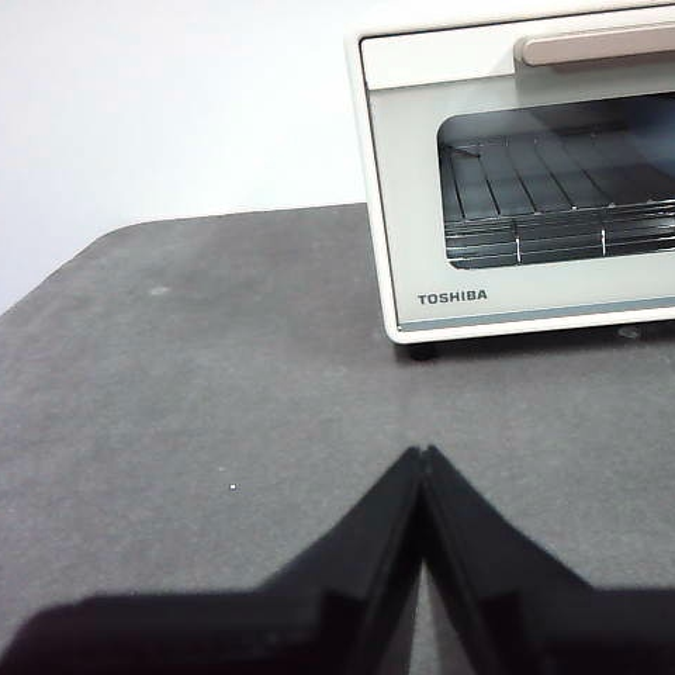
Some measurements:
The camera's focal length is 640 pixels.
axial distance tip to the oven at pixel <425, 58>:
24.0 cm
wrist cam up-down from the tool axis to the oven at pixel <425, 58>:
9.0 cm up
